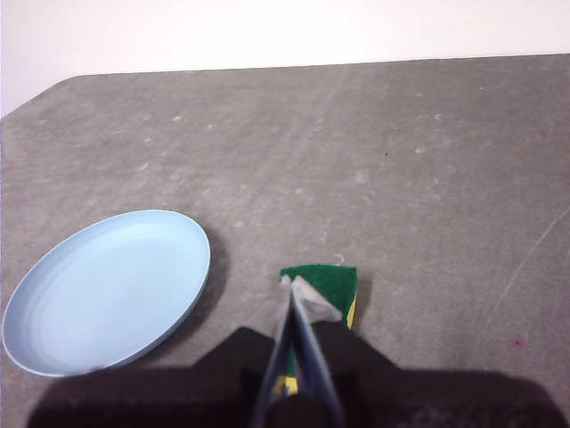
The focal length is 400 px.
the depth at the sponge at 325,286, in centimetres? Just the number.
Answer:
33.0
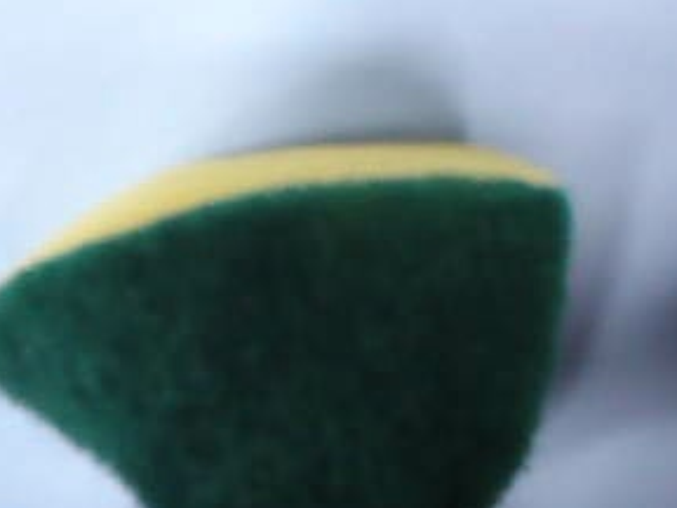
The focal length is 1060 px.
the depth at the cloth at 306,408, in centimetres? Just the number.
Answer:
9.2
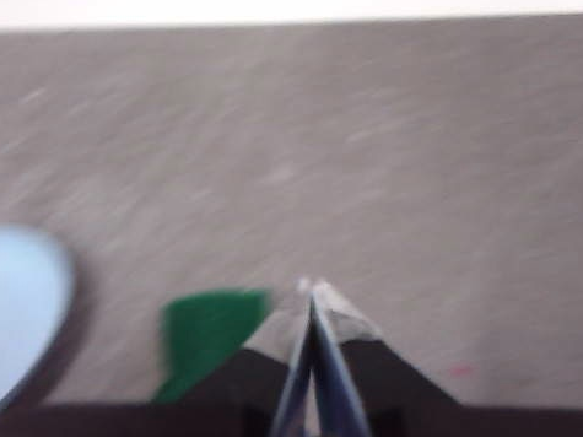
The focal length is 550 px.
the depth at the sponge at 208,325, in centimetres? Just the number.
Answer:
34.3
